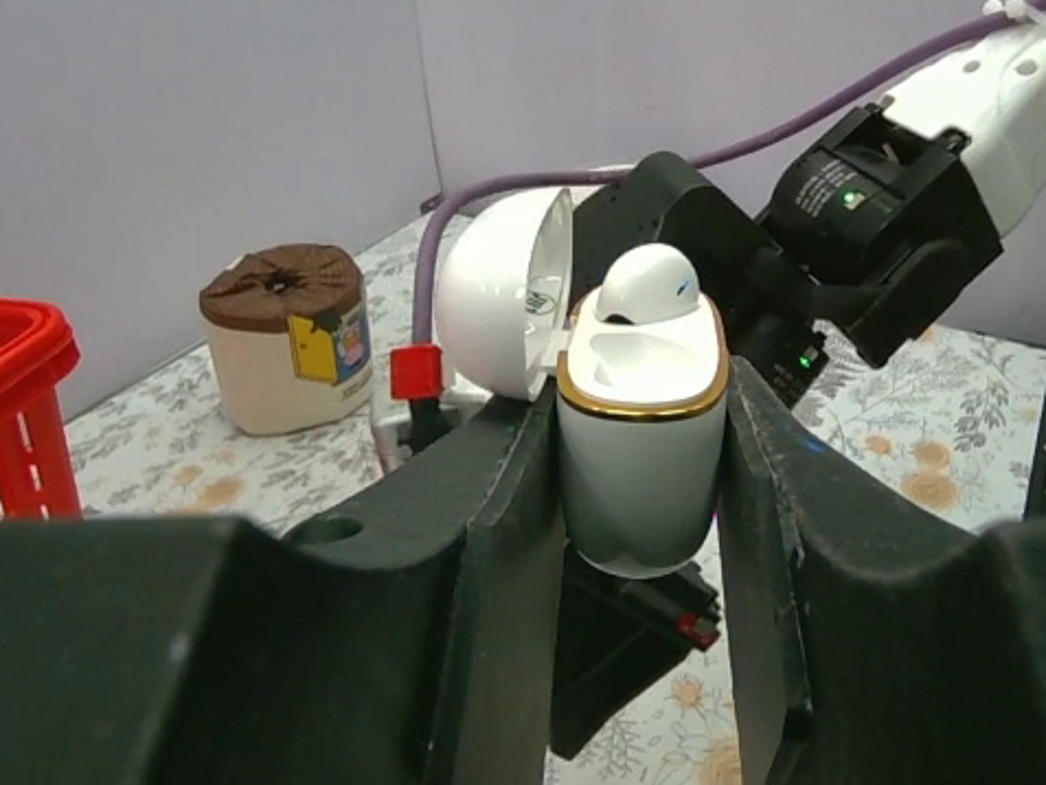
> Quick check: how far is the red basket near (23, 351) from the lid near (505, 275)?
approximately 348 millimetres
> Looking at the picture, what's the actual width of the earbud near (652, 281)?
approximately 15 millimetres
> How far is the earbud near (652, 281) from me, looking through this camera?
approximately 130 millimetres
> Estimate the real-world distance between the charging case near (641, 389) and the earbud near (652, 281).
approximately 26 millimetres
